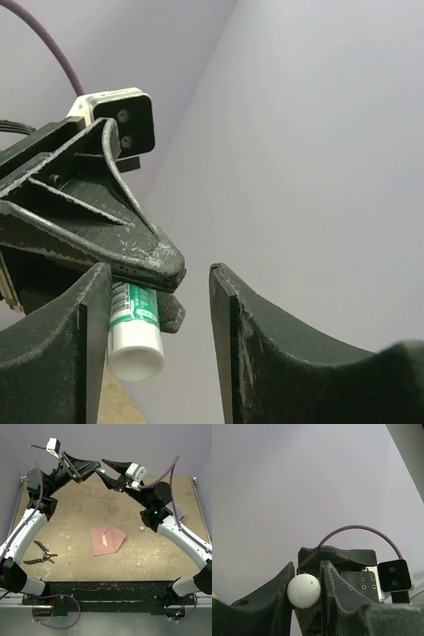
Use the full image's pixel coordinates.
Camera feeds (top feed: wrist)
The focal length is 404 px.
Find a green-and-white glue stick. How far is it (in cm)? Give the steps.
Location: (135, 330)
Edge pixels: (135, 285), (135, 380)
Apparent span = 380 - 285 = 95 px
Real span ≈ 3.4 cm
Depth = focal length × real span / apparent span = 404 × 3.4 / 95 = 14.5 cm
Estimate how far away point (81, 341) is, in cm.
11.5
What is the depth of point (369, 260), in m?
0.55
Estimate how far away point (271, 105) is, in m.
0.68
